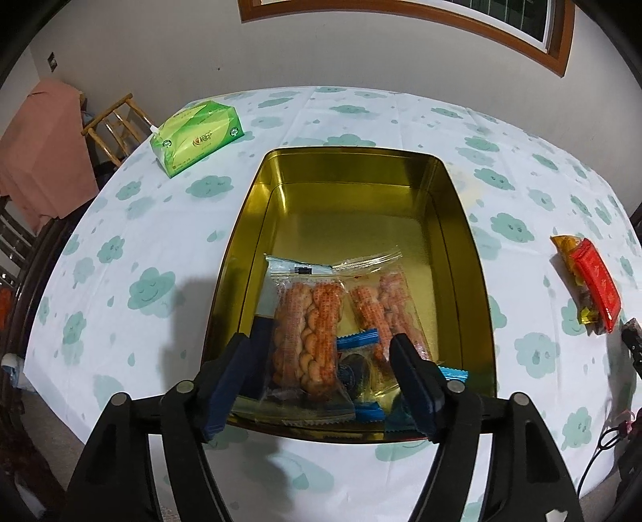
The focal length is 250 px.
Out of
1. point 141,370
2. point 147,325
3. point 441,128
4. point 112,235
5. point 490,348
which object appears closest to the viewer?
point 490,348

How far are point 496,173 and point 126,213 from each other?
544 millimetres

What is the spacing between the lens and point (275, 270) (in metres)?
0.189

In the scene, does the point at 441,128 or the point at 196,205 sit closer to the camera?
the point at 196,205

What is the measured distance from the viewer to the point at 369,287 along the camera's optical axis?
17.4cm

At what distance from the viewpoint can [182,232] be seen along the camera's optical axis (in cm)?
24.3

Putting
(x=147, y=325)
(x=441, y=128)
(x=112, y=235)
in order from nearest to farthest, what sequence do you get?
(x=147, y=325) < (x=112, y=235) < (x=441, y=128)

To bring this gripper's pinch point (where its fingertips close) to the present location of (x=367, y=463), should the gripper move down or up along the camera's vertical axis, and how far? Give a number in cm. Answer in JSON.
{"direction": "down", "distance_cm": 9.7}

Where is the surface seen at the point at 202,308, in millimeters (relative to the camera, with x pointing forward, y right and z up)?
(197, -102, -31)

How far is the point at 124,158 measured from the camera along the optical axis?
3.413 feet

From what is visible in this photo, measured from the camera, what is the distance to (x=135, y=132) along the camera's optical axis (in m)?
1.022

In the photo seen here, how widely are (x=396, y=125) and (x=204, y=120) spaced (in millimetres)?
294

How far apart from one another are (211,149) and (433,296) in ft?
1.151

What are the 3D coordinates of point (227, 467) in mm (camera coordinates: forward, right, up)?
(132, -68, -144)

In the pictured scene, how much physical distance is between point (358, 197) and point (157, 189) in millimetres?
288

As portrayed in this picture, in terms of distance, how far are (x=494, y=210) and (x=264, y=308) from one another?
27.5 cm

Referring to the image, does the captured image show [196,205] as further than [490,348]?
Yes

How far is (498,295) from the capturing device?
0.185 m

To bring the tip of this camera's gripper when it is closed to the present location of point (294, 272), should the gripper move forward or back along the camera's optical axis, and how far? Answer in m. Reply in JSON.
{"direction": "forward", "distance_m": 0.045}

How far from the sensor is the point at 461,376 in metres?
0.124

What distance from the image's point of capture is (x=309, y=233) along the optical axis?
0.228 metres

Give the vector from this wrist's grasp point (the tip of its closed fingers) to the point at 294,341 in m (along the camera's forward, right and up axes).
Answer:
(0.010, -0.015, -0.005)

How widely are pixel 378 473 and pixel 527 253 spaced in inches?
10.27

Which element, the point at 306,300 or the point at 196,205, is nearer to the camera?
the point at 306,300

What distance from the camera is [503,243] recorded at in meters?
0.211

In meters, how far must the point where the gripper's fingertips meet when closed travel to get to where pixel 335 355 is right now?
0.018

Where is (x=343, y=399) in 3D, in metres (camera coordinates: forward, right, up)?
(0.128, 0.014, -0.072)
